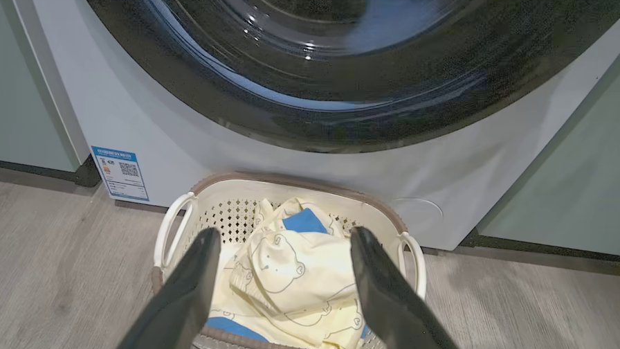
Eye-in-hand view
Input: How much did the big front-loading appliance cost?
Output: The photo doesn't show what it cost, so I can't tell.
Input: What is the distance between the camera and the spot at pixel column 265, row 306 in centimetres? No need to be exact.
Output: 40 cm
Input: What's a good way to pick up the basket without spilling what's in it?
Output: Lift it level by both side handles.
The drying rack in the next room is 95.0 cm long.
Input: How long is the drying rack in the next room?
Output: 95.0 cm
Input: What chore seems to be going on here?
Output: Doing the laundry.
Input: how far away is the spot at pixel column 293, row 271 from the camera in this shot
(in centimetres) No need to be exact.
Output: 39 cm
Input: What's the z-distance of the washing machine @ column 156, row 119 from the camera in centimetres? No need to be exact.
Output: 43 cm
